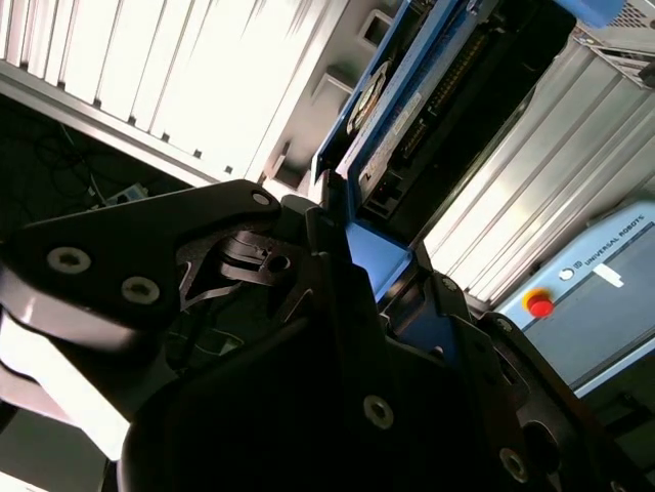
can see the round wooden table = N
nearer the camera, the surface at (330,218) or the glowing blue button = not found
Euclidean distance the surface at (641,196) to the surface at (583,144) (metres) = 0.10
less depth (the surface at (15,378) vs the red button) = surface at (15,378)
